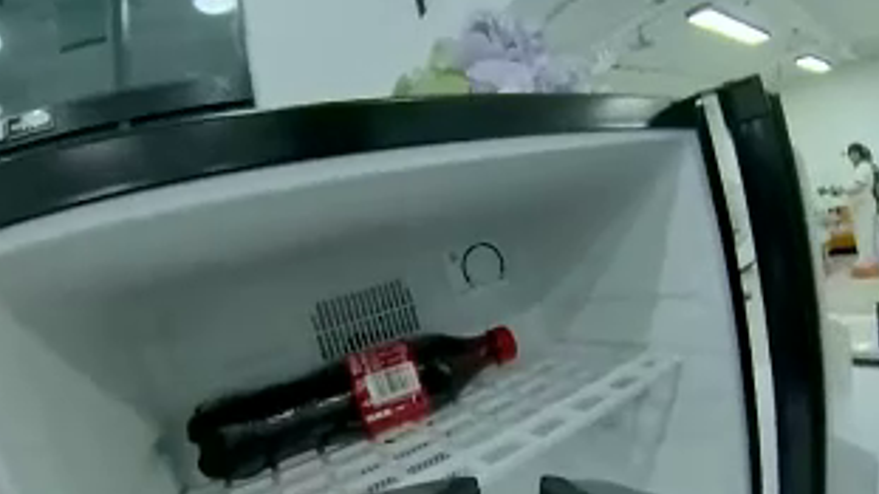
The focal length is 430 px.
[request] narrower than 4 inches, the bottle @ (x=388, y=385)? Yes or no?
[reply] Yes
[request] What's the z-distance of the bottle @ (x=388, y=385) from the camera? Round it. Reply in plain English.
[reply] The camera is separated from the bottle @ (x=388, y=385) by 11 inches.
